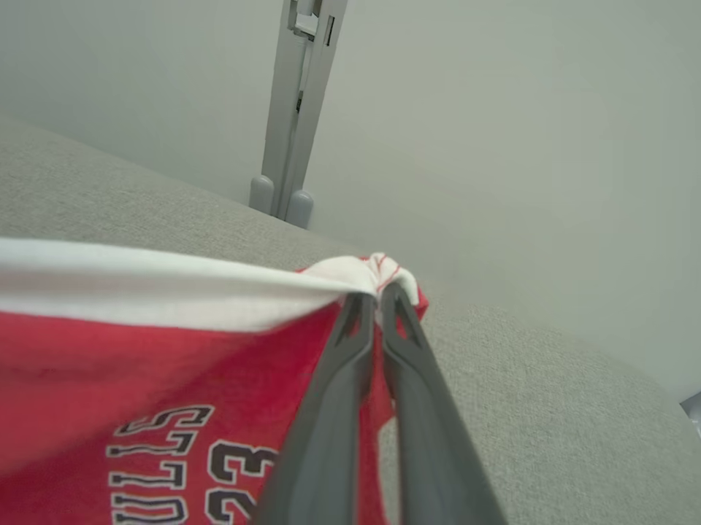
Report the depth value at the grey post at (296, 109).
Options: 86.1 cm | 54.9 cm
54.9 cm
What is the distance between the camera and the point at (441, 299)?
Options: 18.0 cm | 33.3 cm
33.3 cm
The point at (268, 82) is how far from the camera?
Options: 52.9 cm | 7.1 cm | 27.1 cm | 13.9 cm
52.9 cm
